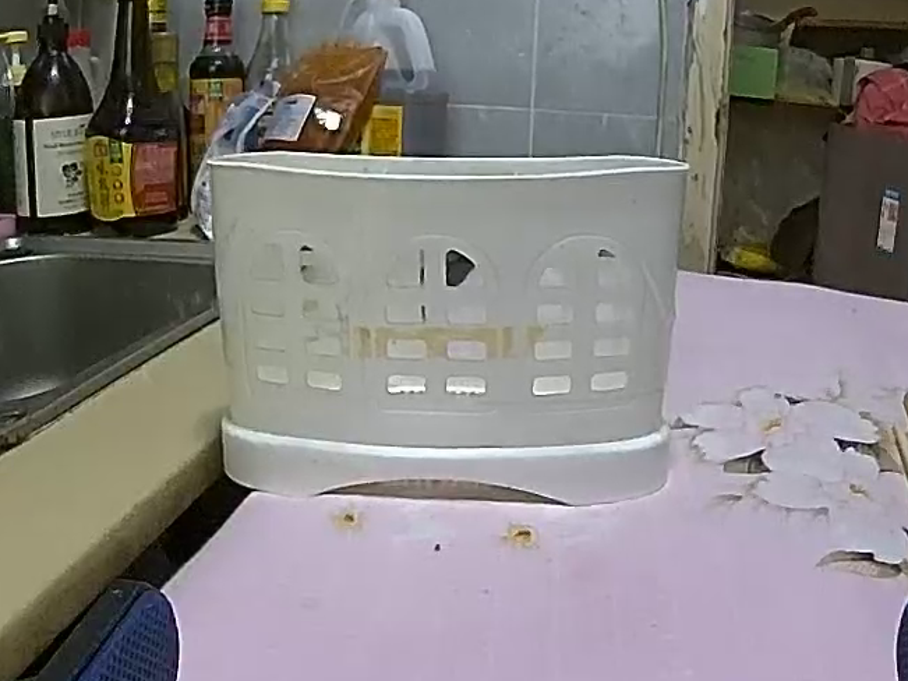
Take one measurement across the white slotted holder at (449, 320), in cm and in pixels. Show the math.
Actual size ≈ 17.9 cm
Opposite edges: (219, 319), (672, 332)
Size in the image = sqrt((672 - 219)^2 + (332 - 319)^2) = 453 px
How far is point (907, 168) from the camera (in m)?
1.227
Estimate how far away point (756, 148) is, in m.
2.107
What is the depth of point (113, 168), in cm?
73.6
